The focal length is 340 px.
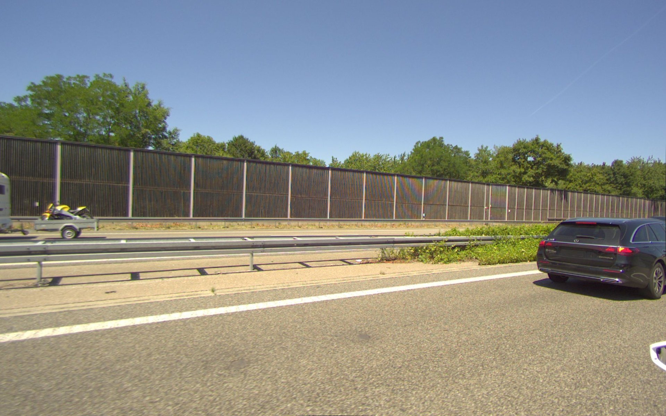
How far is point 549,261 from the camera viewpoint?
500cm

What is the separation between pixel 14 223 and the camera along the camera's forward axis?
43.9ft

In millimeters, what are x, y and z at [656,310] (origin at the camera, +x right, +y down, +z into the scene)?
(5034, 1513, 5364)

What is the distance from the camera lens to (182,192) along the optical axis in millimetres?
25799

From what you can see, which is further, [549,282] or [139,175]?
[139,175]

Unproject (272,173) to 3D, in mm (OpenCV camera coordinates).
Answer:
(-5431, -3094, 29337)

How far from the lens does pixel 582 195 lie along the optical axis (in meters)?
55.8

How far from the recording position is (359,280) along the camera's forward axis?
7.27 metres

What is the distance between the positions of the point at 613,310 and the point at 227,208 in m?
25.7

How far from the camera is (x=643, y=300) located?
6.09 m

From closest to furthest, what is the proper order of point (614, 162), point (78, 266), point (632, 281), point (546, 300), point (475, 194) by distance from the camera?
point (546, 300), point (632, 281), point (78, 266), point (475, 194), point (614, 162)

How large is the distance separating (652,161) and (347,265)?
96044 mm

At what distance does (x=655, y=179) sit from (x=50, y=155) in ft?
325

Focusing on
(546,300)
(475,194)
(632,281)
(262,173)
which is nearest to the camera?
(546,300)

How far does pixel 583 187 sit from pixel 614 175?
19.0 ft

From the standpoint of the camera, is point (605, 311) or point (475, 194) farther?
point (475, 194)

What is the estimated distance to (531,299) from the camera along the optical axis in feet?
19.2

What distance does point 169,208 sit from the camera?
25.4 metres

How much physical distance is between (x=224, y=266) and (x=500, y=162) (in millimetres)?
49137

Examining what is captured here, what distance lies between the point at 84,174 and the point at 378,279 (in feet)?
77.6

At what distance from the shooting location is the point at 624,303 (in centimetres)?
579

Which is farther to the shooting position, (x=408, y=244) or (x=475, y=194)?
(x=475, y=194)

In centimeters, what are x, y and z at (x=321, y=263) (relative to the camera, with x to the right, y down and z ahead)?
(-38, 138, 921)
